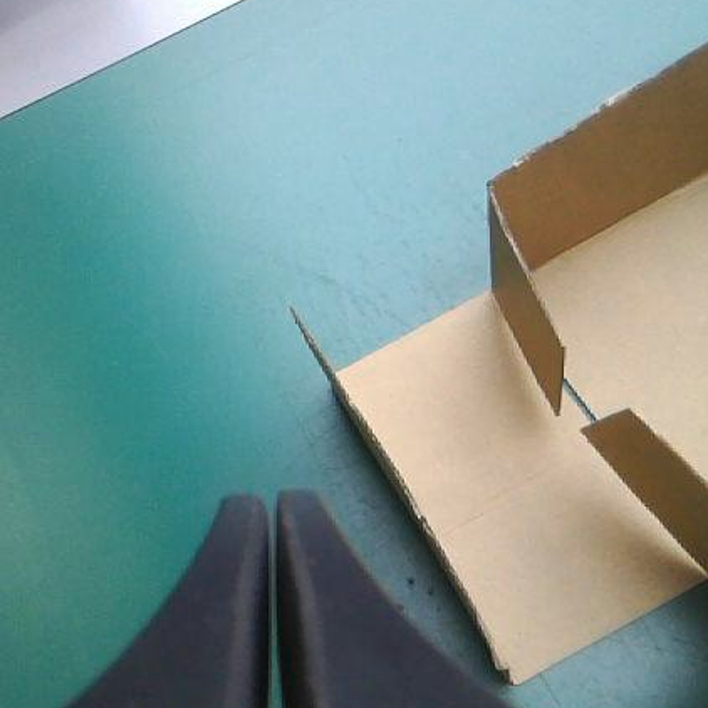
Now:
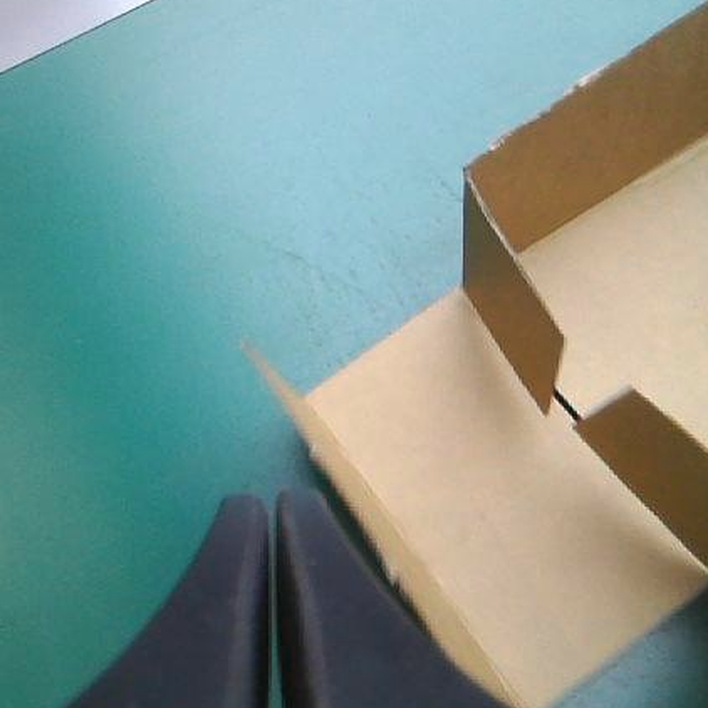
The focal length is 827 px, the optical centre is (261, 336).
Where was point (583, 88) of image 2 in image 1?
[610, 107]
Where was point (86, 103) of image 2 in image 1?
[119, 128]
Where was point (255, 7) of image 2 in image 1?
[286, 34]
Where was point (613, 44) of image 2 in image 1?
[644, 69]
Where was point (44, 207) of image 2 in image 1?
[78, 230]
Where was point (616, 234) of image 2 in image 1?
[650, 258]
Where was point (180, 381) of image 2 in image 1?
[210, 403]
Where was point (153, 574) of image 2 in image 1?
hidden
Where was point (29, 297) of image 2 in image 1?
[62, 319]
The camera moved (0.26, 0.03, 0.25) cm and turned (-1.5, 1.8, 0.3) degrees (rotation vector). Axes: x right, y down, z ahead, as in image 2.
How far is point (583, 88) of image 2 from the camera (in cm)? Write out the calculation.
Same point in image 1: (610, 107)
Lens distortion: small
Without the rotation = (610, 107) rotated by (1.5, -1.8, -0.3) degrees = (581, 85)
Disparity in y = 85 − 88 = -3 px, too small to triangulate
Estimated depth ≈ 38.5 cm
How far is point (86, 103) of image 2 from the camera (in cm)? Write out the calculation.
Same point in image 1: (119, 128)
Lens distortion: small
Without the rotation = (119, 128) rotated by (1.5, -1.8, -0.3) degrees = (90, 104)
Disparity in x = 90 − 86 = 4 px, too small to triangulate
Estimated depth ≈ 59.0 cm
